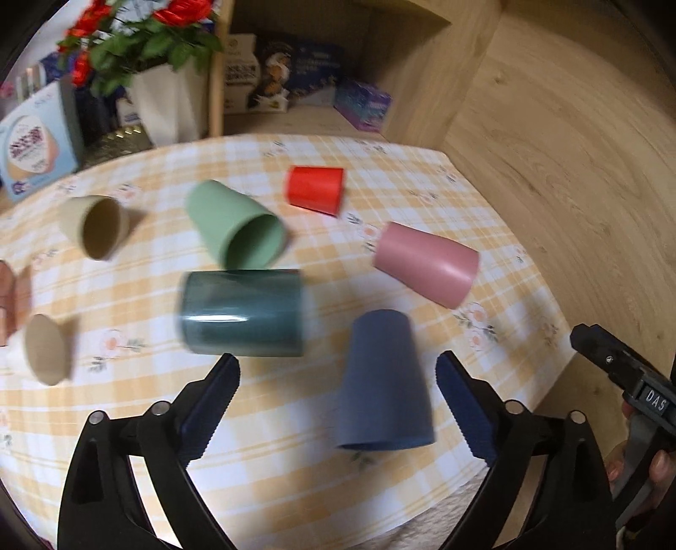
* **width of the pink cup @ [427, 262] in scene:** 6.3 centimetres
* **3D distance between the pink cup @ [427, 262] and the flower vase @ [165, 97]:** 47.3 centimetres
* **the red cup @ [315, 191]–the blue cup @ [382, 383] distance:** 22.0 centimetres
